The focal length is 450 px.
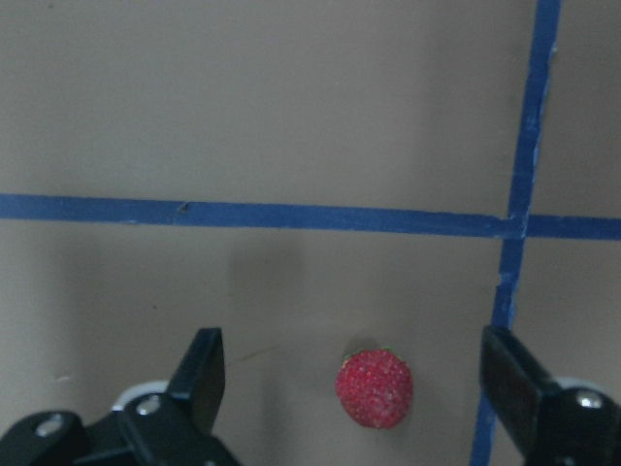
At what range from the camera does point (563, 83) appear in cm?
18.2

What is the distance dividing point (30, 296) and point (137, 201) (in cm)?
5.9

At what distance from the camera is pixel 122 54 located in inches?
6.59

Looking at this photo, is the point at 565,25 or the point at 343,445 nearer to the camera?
the point at 565,25

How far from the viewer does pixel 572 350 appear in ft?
0.678

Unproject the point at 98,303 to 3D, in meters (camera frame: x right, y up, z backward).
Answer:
(-0.090, -0.029, -0.185)

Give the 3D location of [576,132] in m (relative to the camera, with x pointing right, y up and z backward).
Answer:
(0.107, 0.041, -0.187)

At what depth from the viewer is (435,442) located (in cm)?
21.1

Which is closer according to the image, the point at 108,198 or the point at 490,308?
the point at 108,198

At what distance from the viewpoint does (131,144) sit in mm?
174

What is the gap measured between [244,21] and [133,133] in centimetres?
5.9

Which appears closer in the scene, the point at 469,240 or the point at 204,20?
the point at 204,20

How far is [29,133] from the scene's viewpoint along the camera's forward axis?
0.558 feet

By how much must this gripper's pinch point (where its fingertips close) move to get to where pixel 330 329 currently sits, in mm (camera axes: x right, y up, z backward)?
(-6, -4, -36)

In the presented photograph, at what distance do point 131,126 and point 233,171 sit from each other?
0.041 metres

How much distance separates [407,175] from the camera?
7.26 inches

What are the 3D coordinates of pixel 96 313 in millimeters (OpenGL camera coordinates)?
(-91, -33, -186)

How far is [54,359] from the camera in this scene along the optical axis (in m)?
0.188

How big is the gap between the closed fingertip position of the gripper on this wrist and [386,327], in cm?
4.2

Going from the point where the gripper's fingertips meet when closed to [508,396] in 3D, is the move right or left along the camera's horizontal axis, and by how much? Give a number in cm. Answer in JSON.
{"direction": "right", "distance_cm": 4.0}

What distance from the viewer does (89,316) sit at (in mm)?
186

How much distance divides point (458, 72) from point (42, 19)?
15.6 cm

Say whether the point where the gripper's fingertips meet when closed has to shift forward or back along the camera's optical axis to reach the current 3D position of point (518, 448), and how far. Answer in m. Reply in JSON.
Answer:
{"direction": "back", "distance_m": 0.041}

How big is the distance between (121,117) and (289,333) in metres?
0.109

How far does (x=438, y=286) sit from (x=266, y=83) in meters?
0.110

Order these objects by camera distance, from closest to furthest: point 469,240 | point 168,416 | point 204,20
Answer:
point 168,416 → point 204,20 → point 469,240

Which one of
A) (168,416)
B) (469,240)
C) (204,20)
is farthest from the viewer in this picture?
(469,240)
